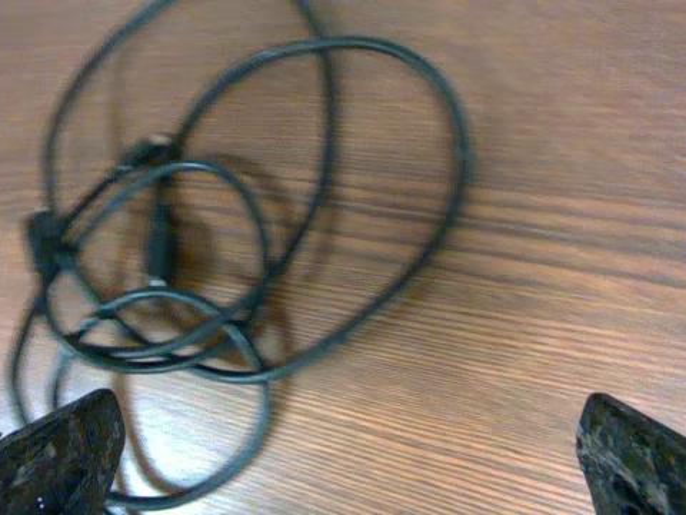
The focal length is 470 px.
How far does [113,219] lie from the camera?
256mm

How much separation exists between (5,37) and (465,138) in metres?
0.338

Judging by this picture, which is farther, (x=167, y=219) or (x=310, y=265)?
(x=167, y=219)

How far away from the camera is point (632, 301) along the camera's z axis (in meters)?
0.163

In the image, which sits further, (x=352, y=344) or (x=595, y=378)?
(x=352, y=344)

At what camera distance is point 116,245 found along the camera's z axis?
252mm

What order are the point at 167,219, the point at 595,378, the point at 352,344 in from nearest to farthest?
the point at 595,378 → the point at 352,344 → the point at 167,219

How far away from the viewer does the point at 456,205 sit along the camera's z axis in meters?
0.190

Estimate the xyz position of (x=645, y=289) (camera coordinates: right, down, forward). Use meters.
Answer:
(0.108, 0.012, 0.163)

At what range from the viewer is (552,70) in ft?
0.625

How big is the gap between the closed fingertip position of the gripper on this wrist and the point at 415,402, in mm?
94

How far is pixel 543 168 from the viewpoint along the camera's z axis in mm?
184

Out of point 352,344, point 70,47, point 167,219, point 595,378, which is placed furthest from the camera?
point 70,47

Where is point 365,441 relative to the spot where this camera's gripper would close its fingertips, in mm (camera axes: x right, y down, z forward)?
(8, 39, 90)

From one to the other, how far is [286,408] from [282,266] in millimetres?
61

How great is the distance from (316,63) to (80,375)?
7.88 inches

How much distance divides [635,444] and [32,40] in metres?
0.398

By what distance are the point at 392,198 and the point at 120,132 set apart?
171 millimetres

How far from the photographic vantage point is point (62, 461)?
7.7 centimetres

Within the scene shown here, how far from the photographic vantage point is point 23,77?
312 mm

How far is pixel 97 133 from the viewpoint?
0.904 ft

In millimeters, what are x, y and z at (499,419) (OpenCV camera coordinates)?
(58, 60, 170)

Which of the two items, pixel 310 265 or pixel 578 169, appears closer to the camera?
pixel 578 169

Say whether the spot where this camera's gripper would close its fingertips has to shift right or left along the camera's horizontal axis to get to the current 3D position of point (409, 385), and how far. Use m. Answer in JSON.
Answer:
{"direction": "right", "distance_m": 0.025}

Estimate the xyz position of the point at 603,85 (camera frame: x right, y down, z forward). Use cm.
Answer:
(10.5, -6.9, 18.2)

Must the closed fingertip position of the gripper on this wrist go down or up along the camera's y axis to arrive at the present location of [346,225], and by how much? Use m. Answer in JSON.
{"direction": "up", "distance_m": 0.049}

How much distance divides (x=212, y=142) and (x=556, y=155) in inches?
6.57
